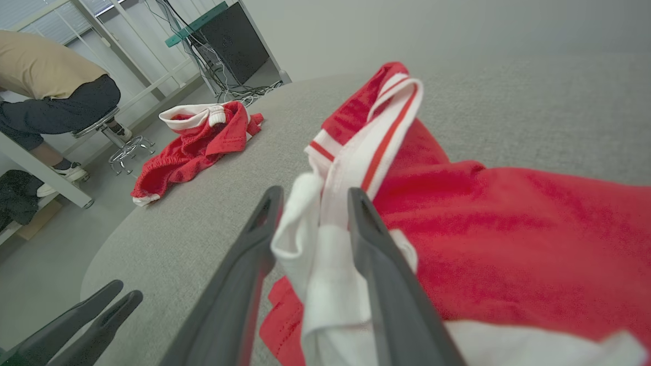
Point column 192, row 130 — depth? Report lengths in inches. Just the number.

14.6

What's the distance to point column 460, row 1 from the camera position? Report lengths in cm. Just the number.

47.6

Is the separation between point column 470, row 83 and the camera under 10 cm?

no

